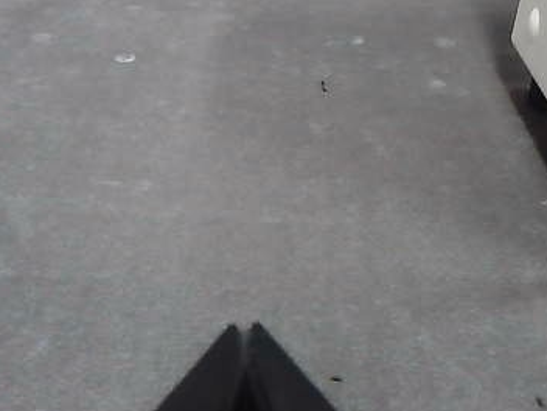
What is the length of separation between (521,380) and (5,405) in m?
0.19

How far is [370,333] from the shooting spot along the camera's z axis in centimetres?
28.9

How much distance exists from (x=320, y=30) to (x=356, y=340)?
32.4cm

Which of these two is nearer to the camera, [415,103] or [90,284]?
[90,284]

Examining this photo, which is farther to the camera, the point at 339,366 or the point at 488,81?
the point at 488,81

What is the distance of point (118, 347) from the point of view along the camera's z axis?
27.7 centimetres

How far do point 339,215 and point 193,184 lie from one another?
0.259ft

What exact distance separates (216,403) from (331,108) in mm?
364

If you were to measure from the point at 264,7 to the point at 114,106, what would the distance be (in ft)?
0.67

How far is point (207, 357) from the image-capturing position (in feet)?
0.37

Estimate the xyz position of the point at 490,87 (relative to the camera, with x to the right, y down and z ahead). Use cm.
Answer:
(14.4, -7.8, 47.3)

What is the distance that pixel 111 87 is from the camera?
0.46 meters

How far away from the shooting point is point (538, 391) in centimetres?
26.9

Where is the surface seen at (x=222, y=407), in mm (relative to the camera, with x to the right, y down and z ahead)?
(-7, 27, 96)

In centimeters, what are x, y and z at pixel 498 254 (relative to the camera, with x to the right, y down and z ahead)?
(10.3, 2.2, 33.2)

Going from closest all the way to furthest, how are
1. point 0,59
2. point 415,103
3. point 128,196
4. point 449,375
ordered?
point 449,375, point 128,196, point 415,103, point 0,59

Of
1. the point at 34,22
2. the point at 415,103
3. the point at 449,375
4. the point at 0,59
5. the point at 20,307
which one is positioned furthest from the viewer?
the point at 34,22

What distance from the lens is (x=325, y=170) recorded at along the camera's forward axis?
1.262ft

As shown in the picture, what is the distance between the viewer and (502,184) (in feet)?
1.25

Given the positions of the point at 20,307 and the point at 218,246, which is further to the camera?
the point at 218,246

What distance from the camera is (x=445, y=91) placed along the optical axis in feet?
1.53

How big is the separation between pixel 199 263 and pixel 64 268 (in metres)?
0.06

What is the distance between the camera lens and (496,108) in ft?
1.48
